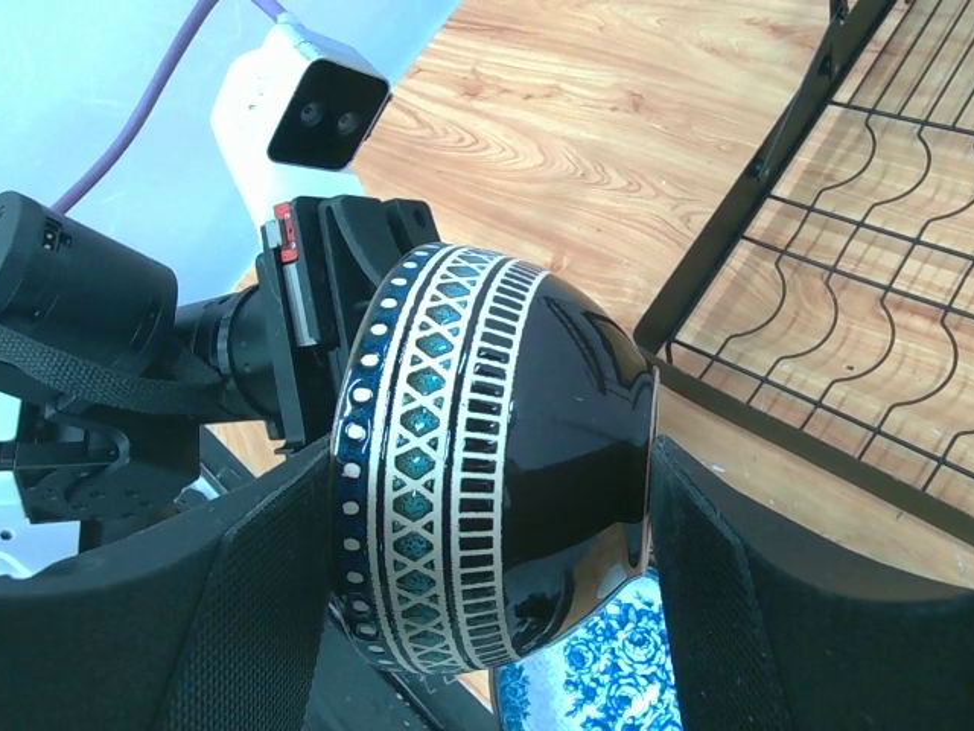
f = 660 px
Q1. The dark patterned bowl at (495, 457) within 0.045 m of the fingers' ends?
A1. Yep

